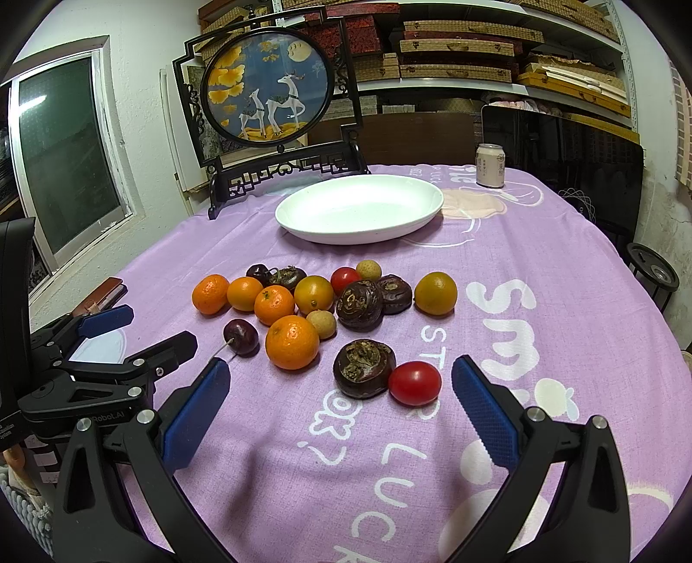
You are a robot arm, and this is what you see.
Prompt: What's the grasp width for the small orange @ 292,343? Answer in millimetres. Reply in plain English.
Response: Roughly 40 millimetres.

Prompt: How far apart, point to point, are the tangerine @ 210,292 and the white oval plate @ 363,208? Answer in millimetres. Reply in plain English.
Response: They're about 280 millimetres apart.

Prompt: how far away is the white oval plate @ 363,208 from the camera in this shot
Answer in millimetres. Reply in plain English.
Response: Around 427 millimetres.

